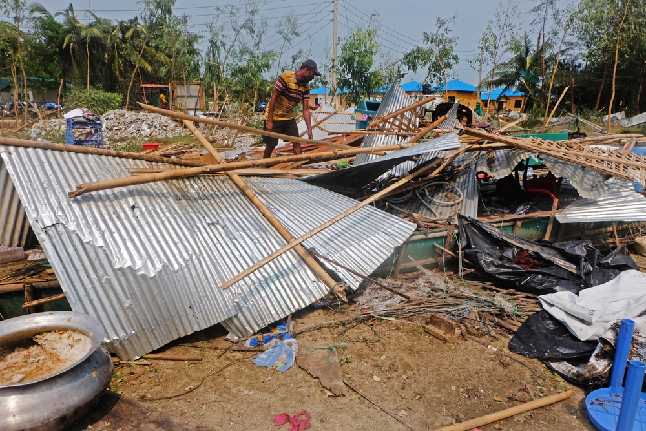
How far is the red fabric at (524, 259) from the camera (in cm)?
505.9
